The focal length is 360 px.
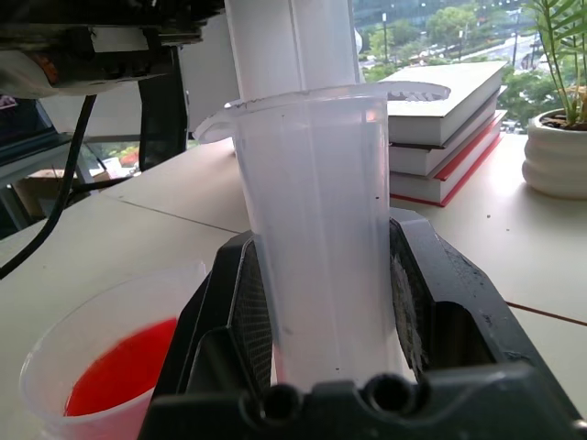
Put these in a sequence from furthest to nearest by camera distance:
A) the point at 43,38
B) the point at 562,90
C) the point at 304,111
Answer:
the point at 562,90, the point at 43,38, the point at 304,111

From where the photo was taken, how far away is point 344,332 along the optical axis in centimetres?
8.9

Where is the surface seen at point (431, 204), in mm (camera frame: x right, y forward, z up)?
(162, 407, 18)

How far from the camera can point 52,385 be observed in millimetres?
202

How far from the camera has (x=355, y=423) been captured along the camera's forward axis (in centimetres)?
5.3

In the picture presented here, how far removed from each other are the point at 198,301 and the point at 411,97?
6.2 cm

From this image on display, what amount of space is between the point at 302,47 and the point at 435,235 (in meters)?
0.048

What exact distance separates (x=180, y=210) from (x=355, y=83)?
48.0 centimetres

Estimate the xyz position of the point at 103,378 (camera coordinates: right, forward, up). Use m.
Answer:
(-0.116, 0.224, -0.099)

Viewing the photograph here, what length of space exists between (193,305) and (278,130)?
0.039 m

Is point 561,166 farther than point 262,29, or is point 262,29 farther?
point 561,166

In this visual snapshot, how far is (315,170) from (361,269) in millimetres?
26

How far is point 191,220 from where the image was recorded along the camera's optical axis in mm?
493

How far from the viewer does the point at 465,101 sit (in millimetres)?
378

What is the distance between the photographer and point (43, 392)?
0.639ft

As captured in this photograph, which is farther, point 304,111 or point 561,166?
point 561,166

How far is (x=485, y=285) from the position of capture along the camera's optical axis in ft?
0.209

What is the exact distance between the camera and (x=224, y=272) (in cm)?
7.7

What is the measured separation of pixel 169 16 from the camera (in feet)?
0.406

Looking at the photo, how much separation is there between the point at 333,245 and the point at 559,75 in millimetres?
391

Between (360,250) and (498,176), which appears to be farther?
(498,176)

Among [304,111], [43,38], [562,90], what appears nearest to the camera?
[304,111]

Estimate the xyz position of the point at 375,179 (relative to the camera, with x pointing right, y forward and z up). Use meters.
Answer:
(0.019, 0.080, 0.009)
